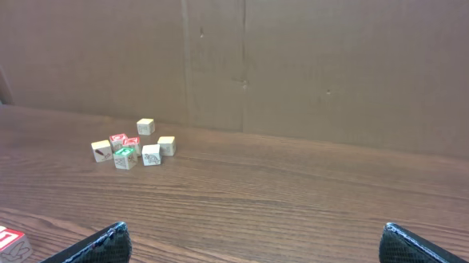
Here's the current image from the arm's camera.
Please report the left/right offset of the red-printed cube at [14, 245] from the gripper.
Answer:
Left by 26.4 cm.
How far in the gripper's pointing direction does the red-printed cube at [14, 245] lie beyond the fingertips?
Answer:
Around 13.7 cm.
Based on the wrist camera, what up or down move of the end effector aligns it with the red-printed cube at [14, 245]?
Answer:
Down by 15.1 cm.
